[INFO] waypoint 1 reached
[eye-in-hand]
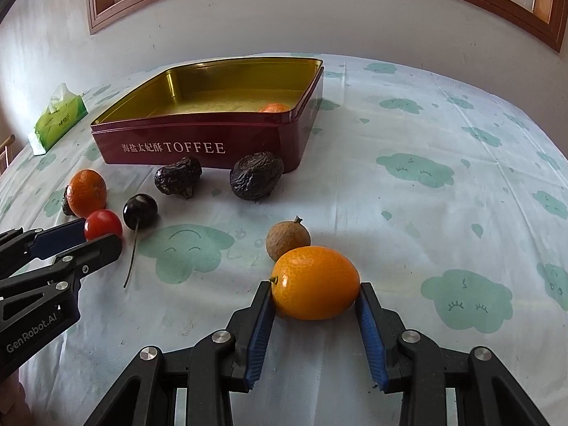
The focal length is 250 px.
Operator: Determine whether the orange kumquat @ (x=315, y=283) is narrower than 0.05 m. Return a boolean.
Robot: true
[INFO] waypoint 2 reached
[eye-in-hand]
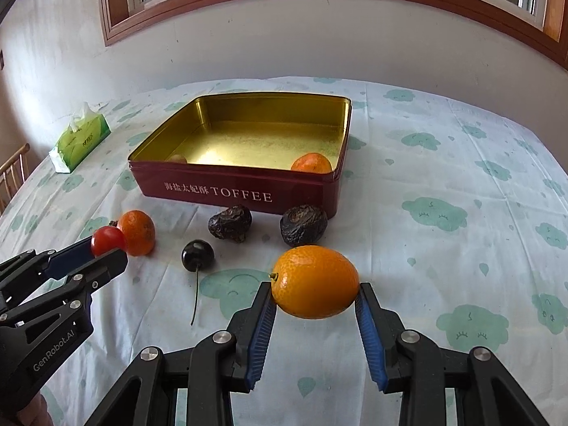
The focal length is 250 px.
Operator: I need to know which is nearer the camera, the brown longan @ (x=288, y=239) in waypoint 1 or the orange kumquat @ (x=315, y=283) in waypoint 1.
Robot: orange kumquat
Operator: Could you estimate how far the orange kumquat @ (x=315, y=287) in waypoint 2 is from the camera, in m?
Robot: 0.101
